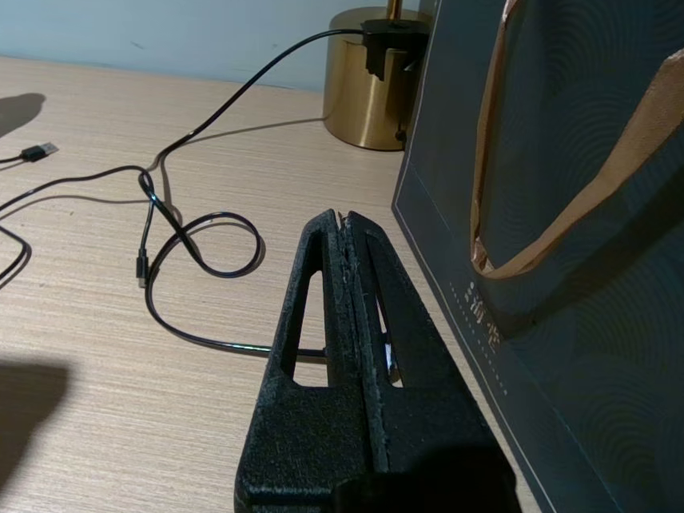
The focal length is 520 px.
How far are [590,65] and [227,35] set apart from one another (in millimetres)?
445

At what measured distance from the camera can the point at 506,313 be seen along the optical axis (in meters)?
0.294

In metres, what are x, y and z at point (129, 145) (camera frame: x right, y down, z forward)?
(-0.204, -0.107, 0.477)

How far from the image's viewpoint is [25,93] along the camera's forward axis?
0.526 m

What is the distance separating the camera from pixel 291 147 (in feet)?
1.639

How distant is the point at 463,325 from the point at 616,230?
149 mm

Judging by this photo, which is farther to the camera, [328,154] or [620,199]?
[328,154]

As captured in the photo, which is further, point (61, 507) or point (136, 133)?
point (136, 133)

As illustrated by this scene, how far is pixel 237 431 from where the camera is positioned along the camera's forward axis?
11.29 inches

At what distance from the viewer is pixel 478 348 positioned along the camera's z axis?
328mm

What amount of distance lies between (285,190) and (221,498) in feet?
0.866

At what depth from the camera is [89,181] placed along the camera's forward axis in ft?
1.415

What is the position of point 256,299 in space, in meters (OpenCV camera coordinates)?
(-0.060, 0.030, 0.359)

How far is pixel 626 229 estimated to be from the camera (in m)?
0.205

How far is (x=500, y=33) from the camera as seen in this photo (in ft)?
0.798

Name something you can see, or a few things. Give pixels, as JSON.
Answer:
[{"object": "dark paper bag", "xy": [625, 196]}]

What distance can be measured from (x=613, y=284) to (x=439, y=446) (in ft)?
0.561

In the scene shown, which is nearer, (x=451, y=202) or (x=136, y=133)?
(x=451, y=202)
